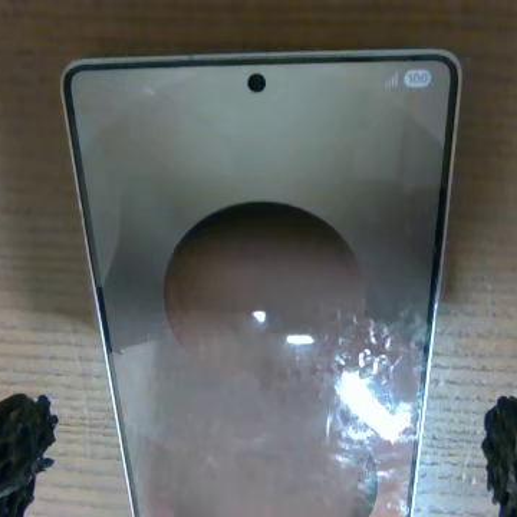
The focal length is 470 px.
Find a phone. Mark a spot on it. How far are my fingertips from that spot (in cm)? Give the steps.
Where the fingertips would meet: at (264, 424), depth ≈ 9.5 cm
Phone: at (263, 160), depth ≈ 10.0 cm
Ahead = object depth - fingertip depth = 10.0 - 9.5 = 0.5 cm
Right of the fingertips ≈ 0.0 cm
Down from the fingertips ≈ -5.5 cm
Total distance = √(ahead² + right² + down²) = √(0.5² + 0.0² + (-5.5)²) = 5.5 cm
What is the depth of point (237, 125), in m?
0.098
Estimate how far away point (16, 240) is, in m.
0.113
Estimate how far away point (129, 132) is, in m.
0.100
